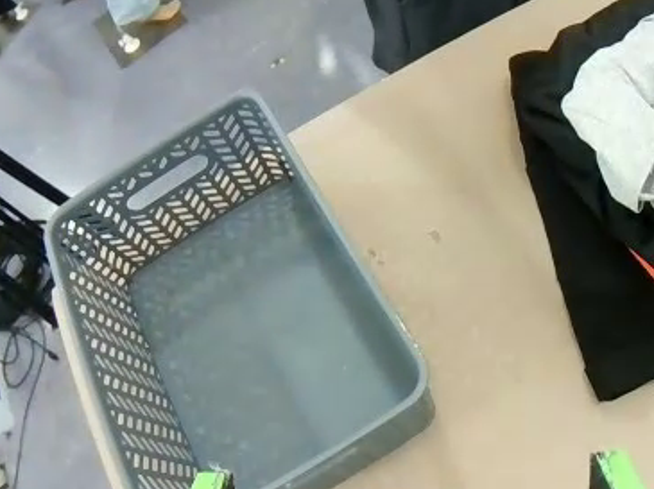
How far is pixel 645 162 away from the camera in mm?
390

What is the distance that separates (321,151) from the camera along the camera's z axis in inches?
25.38

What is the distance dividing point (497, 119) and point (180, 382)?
0.388 m

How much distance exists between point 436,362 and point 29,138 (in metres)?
2.068

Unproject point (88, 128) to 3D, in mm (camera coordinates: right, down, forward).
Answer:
(-810, -393, 2076)

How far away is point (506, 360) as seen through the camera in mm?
503

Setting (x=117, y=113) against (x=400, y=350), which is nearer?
(x=400, y=350)

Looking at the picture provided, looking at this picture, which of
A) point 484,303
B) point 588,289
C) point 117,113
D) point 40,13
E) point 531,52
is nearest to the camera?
point 588,289

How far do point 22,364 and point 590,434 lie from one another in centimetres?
170.1

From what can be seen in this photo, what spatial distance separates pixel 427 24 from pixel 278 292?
0.490m

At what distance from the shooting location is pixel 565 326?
500 millimetres

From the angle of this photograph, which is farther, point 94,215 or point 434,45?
point 434,45

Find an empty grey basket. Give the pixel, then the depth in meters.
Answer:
(108, 359), 0.506 meters

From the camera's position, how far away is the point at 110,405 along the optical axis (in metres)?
0.463

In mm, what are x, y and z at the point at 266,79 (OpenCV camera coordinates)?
(-191, -498, 1925)

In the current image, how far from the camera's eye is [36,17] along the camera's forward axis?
8.275ft

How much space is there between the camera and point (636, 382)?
44.6 centimetres

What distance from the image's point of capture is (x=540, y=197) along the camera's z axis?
0.541 metres
